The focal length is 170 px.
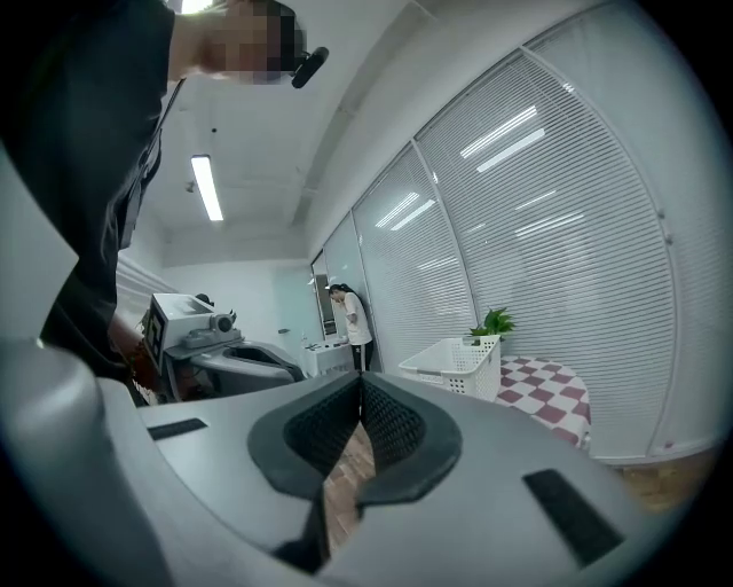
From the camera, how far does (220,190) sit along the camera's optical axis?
2102 mm

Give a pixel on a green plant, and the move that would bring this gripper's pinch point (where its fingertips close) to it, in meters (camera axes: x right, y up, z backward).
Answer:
(495, 322), offset (0.633, -0.104, -0.613)

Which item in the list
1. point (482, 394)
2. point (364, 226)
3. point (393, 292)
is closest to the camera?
point (482, 394)

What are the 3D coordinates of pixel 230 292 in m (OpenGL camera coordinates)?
(-2.491, -0.050, -2.737)

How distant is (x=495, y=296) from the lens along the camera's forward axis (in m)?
0.819

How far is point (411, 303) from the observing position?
1.363 metres

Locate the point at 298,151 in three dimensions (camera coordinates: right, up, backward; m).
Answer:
(-0.956, 1.963, -1.990)

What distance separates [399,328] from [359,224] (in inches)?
47.43

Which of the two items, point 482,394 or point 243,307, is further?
point 243,307

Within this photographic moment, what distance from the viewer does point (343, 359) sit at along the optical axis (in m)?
1.906

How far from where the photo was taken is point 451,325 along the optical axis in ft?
3.520

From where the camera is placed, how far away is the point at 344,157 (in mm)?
1940

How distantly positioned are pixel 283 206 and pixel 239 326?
2.402m

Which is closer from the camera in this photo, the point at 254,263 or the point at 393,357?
the point at 393,357

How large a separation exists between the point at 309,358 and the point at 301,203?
282.8cm

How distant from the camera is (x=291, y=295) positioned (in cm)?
326.4

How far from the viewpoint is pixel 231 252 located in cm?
284.6

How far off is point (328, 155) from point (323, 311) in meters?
2.717
